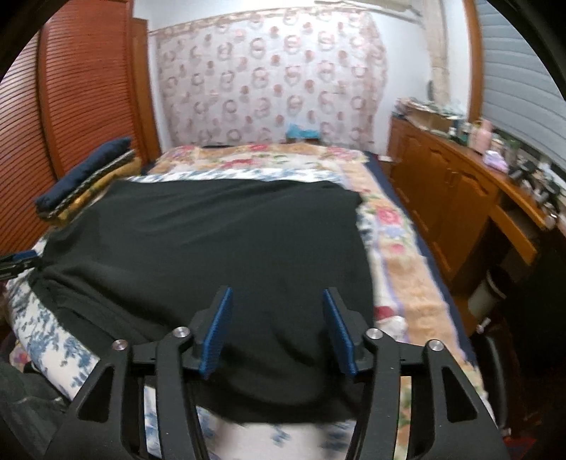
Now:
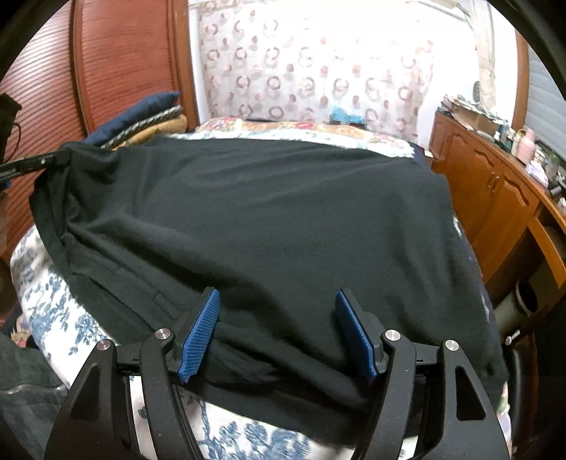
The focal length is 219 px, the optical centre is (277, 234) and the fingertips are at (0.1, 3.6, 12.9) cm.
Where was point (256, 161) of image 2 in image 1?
[190, 204]
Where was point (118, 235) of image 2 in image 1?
[88, 276]
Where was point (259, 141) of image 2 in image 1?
[195, 181]
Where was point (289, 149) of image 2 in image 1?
[219, 189]
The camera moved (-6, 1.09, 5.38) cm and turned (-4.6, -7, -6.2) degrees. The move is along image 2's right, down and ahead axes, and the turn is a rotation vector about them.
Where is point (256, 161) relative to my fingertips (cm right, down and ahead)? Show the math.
In image 1: (190, 204)
Lens distortion: too large to triangulate
Estimated depth ≈ 25.9 cm
Right of the camera ≈ -2.5 cm
Down from the camera ≈ -9.0 cm
Offset = (right, down, depth) − fingertips = (-2.5, -9.0, 25.9) − (0.1, 3.6, 12.9) = (-2.6, -12.6, 13.0) cm
Between the fingers? no
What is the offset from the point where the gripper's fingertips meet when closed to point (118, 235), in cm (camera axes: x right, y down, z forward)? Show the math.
In image 1: (88, 276)
Lens distortion: too large to triangulate
Estimated depth ≈ 16.6 cm
Right of the camera ≈ -14.9 cm
Down from the camera ≈ 0.1 cm
Offset = (right, down, depth) − fingertips = (-14.9, 0.1, 16.6) − (0.1, 3.6, 12.9) = (-15.0, -3.5, 3.7) cm
Between the fingers? no
